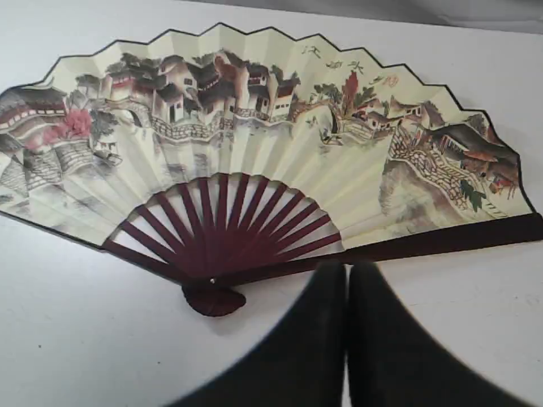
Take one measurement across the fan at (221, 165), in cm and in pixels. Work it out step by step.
Physical span: about 45.9 cm
Edge pixels: (9, 215), (465, 109)
Span in the image = sqrt((465 - 9)^2 + (215 - 109)^2) = 468 px
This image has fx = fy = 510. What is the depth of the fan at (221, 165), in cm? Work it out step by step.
Distance = focal length * physical span / span in the image = 510 * 45.9 / 468 = 50.0 cm
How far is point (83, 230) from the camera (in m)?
0.46
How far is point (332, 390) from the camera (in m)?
0.07
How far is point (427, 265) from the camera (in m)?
0.47
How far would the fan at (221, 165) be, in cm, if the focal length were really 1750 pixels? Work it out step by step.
Distance = focal length * physical span / span in the image = 1750 * 45.9 / 468 = 171.6 cm
